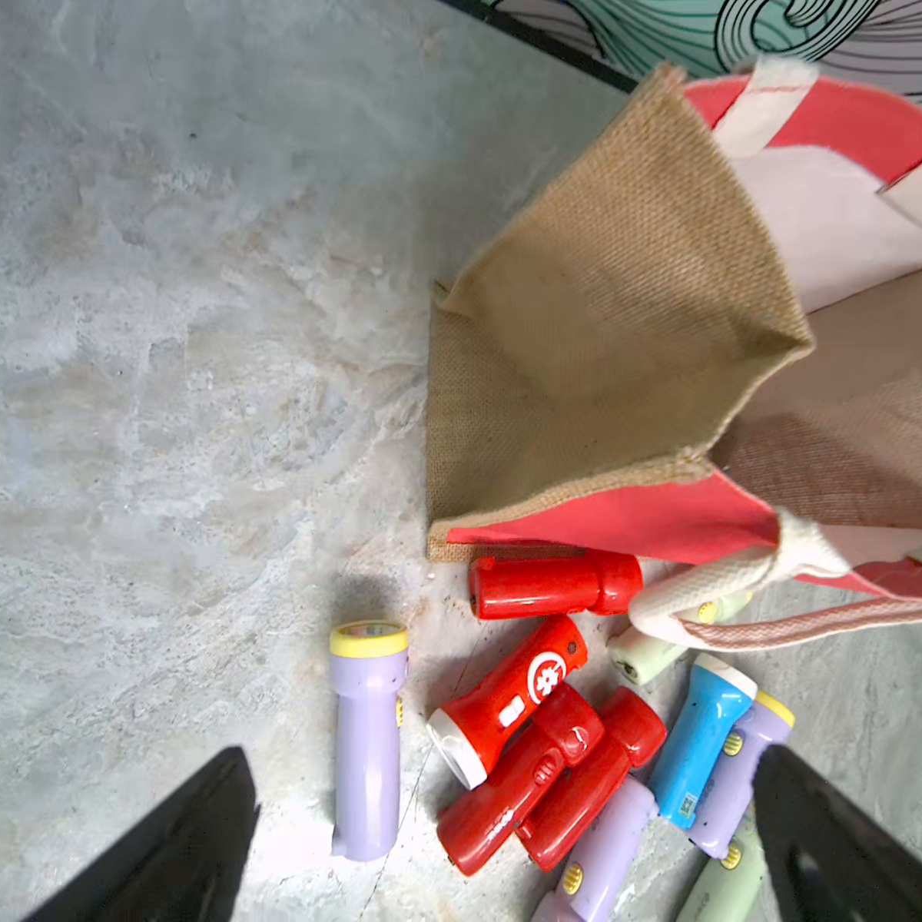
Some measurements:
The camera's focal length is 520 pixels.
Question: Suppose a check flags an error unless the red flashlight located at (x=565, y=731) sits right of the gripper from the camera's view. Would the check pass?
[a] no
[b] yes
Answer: b

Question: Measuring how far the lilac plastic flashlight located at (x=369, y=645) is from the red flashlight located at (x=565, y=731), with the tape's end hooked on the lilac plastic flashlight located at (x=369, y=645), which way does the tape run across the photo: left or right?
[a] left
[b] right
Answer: b

